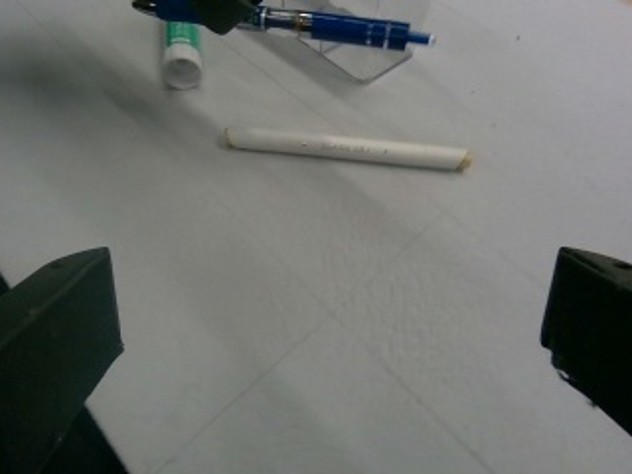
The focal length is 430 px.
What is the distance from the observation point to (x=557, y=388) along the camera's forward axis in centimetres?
20.0

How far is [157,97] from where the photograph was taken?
274mm

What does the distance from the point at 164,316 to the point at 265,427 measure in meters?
0.07

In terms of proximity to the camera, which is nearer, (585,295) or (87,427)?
(585,295)

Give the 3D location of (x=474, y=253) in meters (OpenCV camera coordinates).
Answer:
(0.084, 0.009, 0.234)

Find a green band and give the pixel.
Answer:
(180, 54)

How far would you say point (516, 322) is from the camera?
21.5cm

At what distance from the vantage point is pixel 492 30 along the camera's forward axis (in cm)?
34.5

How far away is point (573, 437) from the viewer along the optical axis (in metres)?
0.19

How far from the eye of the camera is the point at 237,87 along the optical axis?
286mm

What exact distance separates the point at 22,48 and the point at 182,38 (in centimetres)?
12.3

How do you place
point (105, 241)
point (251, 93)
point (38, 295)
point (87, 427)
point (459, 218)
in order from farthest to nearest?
point (251, 93), point (459, 218), point (105, 241), point (87, 427), point (38, 295)

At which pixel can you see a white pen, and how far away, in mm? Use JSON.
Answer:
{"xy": [346, 149], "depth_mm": 253}

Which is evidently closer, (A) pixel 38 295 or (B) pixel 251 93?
(A) pixel 38 295

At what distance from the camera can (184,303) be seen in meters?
0.20

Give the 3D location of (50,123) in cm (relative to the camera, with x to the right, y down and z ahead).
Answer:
(-16.5, -7.1, 25.5)

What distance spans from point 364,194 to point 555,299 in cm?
16.3

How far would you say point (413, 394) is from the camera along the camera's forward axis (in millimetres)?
192

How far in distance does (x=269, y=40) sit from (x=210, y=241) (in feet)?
0.58
